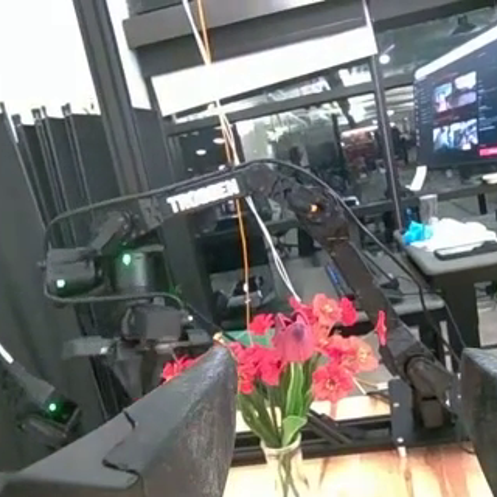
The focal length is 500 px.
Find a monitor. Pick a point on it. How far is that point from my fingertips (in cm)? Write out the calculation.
Where the fingertips would meet: pixel (358, 365), depth ≈ 10.9 cm
Monitor: pixel (463, 83), depth ≈ 127.3 cm
Forward = object depth - fingertip depth = 127.3 - 10.9 = 116.4 cm
Right of the fingertips ≈ 38.0 cm
Down from the fingertips ≈ -51.8 cm
Total distance = √(forward² + right² + down²) = √(116.4² + 38.0² + (-51.8)²) = 133.0 cm
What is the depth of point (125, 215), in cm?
62.6
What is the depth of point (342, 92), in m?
3.48
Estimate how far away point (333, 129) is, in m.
3.56
